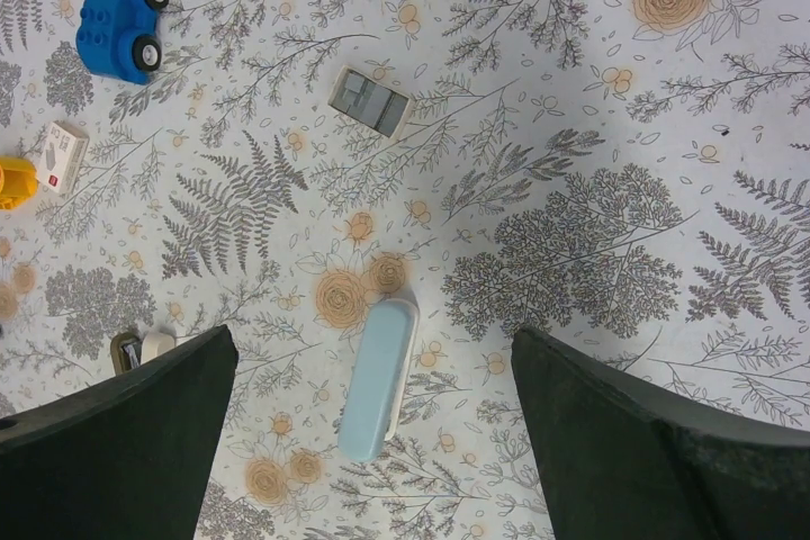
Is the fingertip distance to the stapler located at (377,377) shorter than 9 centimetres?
no

